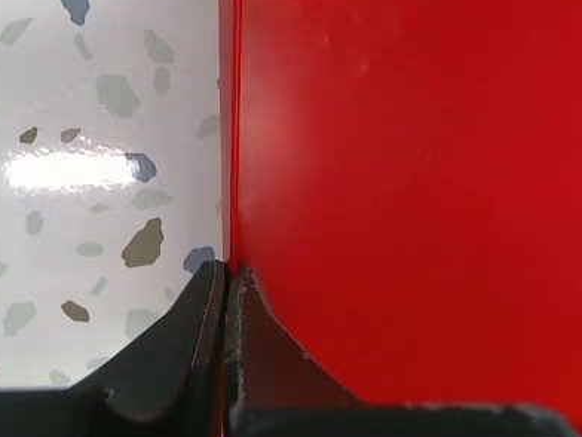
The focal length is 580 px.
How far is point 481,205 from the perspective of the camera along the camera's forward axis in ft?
0.600

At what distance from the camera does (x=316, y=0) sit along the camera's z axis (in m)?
0.146

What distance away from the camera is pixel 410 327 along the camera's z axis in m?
0.189

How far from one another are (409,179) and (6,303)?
0.624ft

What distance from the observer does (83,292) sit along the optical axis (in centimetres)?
26.0

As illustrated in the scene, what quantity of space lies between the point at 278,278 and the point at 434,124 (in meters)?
0.063

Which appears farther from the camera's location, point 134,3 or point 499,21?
point 134,3

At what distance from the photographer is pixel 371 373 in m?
0.189

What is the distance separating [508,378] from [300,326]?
0.085 meters

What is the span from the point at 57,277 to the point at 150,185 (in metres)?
0.060

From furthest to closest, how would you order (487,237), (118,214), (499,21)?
(118,214)
(487,237)
(499,21)

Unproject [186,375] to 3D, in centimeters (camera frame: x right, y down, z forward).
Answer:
(-1.4, 2.1, 7.9)

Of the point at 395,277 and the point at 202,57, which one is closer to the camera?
the point at 395,277

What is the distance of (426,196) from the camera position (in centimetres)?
17.5

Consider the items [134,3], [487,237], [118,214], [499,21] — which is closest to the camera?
[499,21]

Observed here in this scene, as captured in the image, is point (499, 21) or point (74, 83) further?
point (74, 83)

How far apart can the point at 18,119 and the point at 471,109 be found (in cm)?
17.4

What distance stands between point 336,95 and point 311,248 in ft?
0.144

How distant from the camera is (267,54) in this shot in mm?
146

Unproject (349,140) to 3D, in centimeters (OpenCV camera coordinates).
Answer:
(1.6, -2.2, 16.1)

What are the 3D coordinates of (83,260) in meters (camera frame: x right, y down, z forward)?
(-0.092, 0.019, 0.255)

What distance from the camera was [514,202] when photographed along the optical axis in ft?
0.612

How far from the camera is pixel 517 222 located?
18.9cm
